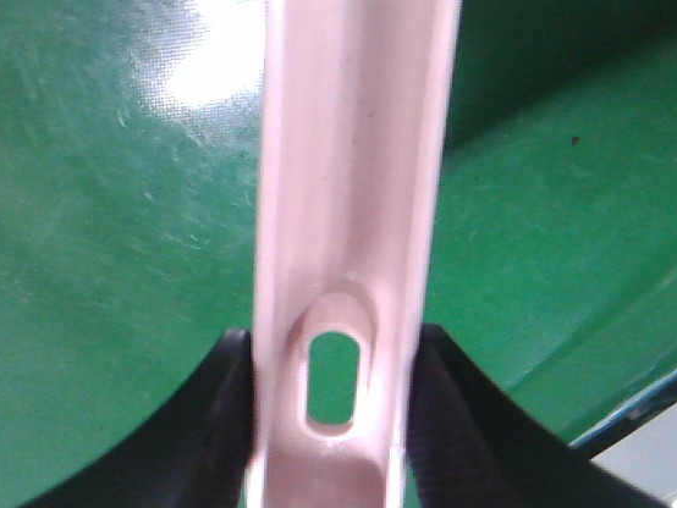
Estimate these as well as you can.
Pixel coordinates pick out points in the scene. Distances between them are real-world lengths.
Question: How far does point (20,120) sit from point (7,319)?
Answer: 9.7 cm

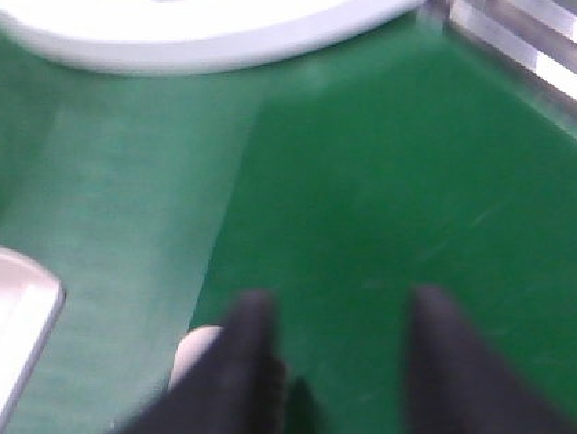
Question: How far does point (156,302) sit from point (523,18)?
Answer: 32.2 cm

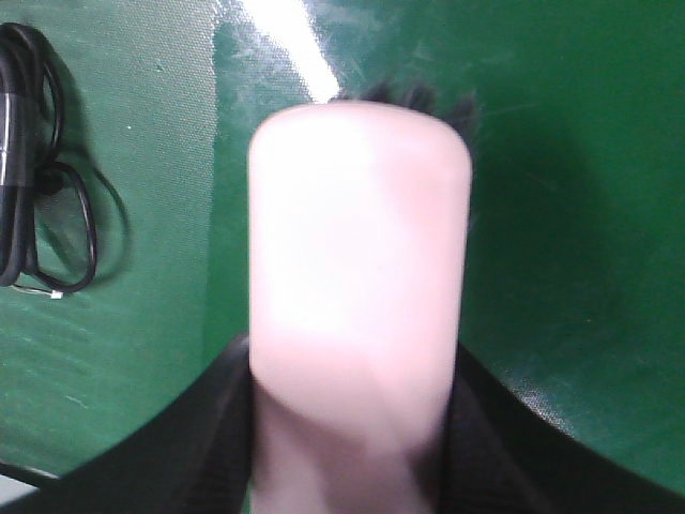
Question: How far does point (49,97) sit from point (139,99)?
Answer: 3.9 cm

